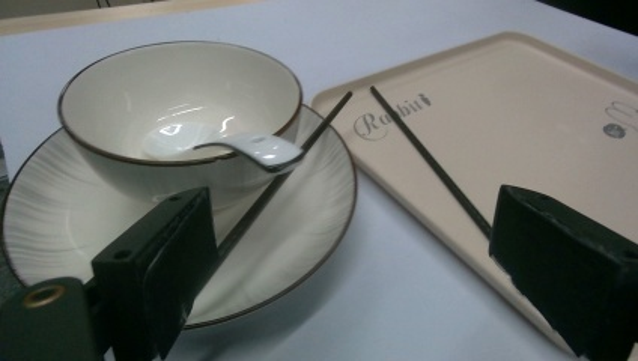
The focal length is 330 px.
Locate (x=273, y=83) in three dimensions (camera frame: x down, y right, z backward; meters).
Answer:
(-0.059, -0.028, -0.197)

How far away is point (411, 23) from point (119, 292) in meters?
0.491

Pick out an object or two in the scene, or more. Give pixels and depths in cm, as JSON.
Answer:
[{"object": "bowl", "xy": [181, 106], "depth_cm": 20.7}, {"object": "chopsticks", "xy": [428, 155], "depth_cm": 25.6}, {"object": "plate", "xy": [66, 218], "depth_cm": 17.8}]

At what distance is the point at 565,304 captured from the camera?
0.070m

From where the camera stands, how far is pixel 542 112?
12.98 inches

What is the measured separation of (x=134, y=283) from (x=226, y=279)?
0.381 feet

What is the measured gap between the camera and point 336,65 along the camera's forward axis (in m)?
0.346

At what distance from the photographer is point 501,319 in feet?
0.589

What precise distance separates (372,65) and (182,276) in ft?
1.090

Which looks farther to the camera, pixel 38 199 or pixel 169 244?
pixel 38 199

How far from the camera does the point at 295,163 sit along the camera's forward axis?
117 millimetres

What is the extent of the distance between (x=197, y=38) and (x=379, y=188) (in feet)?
0.865

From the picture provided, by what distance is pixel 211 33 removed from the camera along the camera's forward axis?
1.189 ft

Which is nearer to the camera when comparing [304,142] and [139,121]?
[139,121]

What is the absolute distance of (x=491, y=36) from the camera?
1.395ft

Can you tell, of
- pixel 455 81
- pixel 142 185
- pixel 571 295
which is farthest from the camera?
pixel 455 81

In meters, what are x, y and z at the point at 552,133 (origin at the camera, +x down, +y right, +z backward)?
(-0.045, 0.221, -0.307)

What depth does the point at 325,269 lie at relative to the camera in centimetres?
18.7
